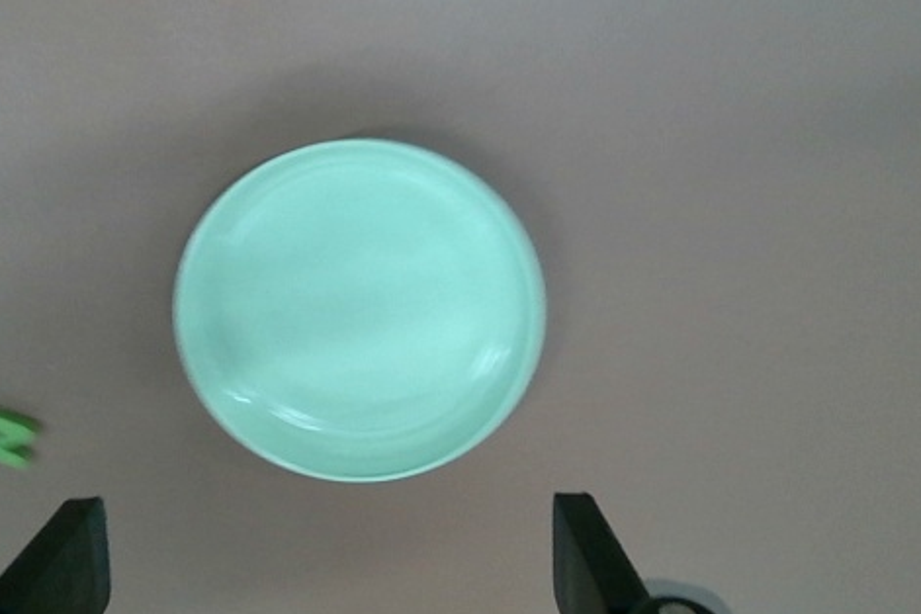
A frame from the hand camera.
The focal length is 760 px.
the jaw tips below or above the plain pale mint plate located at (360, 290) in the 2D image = below
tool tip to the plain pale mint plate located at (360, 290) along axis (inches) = 10.5
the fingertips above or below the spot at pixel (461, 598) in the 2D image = above
